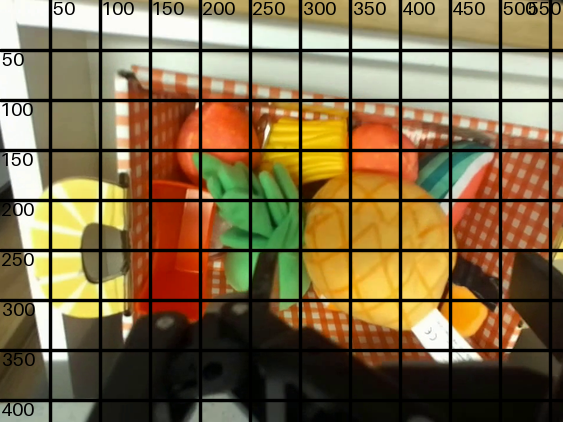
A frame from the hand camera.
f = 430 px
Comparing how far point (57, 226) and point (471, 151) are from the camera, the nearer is point (57, 226).
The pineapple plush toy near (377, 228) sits 241 mm from the camera.
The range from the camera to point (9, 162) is 221 mm.
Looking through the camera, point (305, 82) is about 304 mm away.
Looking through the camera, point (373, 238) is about 239 mm away.
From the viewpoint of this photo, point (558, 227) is 253 mm away.
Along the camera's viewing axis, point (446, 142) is 310 mm out.
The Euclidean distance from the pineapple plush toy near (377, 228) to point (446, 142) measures 114 mm.
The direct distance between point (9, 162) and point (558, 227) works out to 306 mm.
